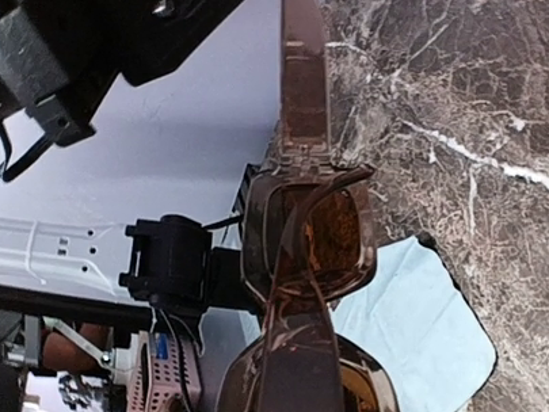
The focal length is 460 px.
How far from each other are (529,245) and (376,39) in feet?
0.796

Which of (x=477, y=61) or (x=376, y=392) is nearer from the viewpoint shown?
(x=376, y=392)

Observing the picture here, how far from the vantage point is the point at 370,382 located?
0.096 meters

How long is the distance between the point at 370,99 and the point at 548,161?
19.1 centimetres

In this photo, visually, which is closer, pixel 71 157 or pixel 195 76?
pixel 195 76

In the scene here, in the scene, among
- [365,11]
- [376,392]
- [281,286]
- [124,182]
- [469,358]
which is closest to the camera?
[376,392]

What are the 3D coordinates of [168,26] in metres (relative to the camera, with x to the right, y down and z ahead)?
(-0.032, -0.054, 0.131)

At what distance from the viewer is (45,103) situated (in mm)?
117

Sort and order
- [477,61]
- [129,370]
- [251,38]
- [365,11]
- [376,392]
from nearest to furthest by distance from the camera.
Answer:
[376,392] → [477,61] → [365,11] → [251,38] → [129,370]

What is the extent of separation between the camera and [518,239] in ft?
0.671

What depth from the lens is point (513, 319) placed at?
19.8 centimetres

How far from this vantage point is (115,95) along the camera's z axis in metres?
0.567

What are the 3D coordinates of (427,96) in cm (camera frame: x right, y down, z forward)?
(10.2, -7.4, 29.5)

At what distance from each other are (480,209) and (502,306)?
2.17 inches

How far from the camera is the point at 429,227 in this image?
272mm

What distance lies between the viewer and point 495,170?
22.8 centimetres

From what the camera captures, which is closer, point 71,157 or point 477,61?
point 477,61

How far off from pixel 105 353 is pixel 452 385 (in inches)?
47.41

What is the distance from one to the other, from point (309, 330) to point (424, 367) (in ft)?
0.567

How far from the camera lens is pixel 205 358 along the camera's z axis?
0.681 metres

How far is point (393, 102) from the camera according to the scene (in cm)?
33.4

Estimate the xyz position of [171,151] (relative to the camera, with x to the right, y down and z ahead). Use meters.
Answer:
(-0.142, -0.076, 0.629)

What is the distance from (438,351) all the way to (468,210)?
8.0 cm
